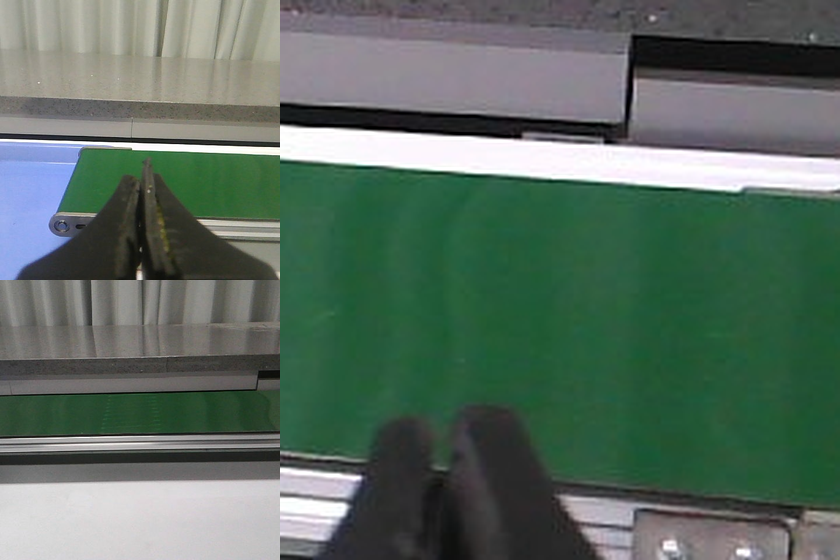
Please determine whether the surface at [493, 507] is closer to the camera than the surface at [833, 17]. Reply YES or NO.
YES
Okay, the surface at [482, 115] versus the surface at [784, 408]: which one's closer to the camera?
Between the surface at [784, 408] and the surface at [482, 115], the nearer to the camera turns out to be the surface at [784, 408].
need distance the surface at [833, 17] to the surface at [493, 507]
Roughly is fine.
The estimated distance from the surface at [493, 507] to the surface at [833, 17] is 50 centimetres.
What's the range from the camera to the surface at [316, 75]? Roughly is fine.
The surface at [316, 75] appears at a camera distance of 61 centimetres.
